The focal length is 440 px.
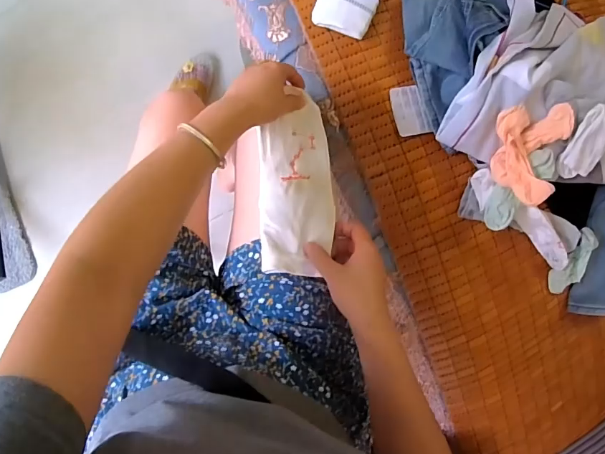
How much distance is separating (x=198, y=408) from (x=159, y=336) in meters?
0.155

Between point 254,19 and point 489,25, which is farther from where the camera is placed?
point 254,19

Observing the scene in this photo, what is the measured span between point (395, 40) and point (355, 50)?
6.8cm

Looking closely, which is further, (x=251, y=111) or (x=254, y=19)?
(x=254, y=19)

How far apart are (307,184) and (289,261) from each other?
9.3cm

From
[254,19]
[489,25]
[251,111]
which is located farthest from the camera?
[254,19]

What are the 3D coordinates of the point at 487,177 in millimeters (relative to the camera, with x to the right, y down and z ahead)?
(284, -75, 635)

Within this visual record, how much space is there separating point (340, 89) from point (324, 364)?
1.284ft

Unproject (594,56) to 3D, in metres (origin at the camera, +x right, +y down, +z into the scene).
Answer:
(0.487, -0.283, 0.580)

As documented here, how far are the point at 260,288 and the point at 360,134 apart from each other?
285 mm

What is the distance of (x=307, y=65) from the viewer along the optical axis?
2.094 ft

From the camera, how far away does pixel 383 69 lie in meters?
0.629

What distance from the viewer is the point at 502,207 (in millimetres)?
610

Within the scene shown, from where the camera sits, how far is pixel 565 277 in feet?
2.322

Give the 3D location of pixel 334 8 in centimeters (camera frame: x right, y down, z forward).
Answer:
(4.6, -31.8, 58.8)

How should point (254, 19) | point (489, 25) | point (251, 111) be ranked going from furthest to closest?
point (254, 19), point (489, 25), point (251, 111)

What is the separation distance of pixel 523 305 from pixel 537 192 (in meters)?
0.250

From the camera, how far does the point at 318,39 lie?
62.3 cm

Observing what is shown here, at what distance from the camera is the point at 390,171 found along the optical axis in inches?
25.77

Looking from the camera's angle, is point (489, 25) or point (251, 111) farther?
point (489, 25)

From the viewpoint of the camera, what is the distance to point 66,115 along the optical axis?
42.46 inches

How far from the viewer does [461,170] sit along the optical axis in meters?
0.661

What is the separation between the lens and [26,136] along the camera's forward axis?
1019 millimetres
